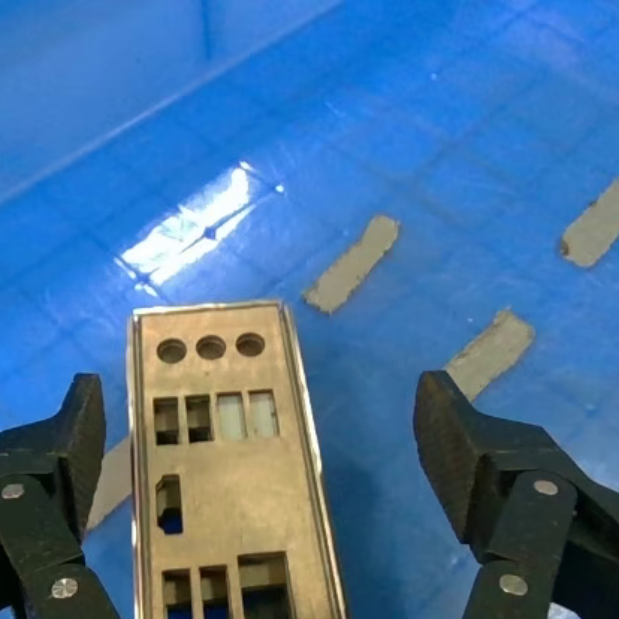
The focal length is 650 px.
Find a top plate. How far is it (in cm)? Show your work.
Location: (223, 495)
Edge pixels: (133, 497), (321, 485)
Size in pixels = sqrt((321 - 133)^2 + (497 - 485)^2) = 188 px
True size: about 4.4 cm
Distance = focal length * true size / size in pixels = 650 * 4.4 / 188 = 15.2 cm
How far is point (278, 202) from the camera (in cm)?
22.2
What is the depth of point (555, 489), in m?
0.111
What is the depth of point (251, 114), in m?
0.244
